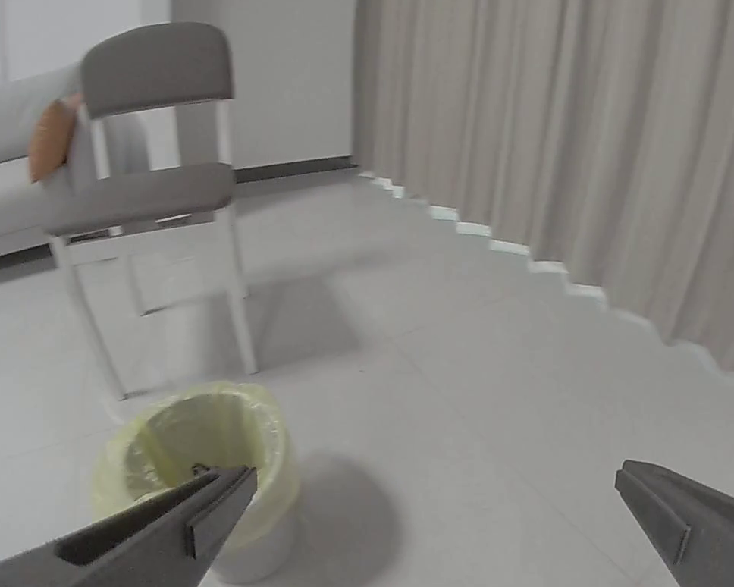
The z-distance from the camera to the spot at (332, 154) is 2.60 m.
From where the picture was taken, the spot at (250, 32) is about 2.00 m away.
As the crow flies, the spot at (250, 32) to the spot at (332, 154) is 0.94 m.
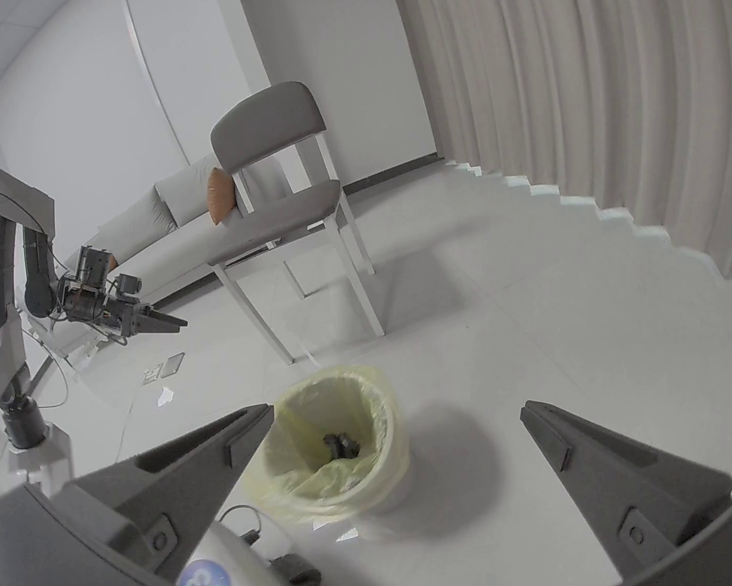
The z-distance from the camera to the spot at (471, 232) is 1.13 m.
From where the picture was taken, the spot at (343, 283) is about 1.18 m away.
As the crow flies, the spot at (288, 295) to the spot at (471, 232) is 0.91 m.
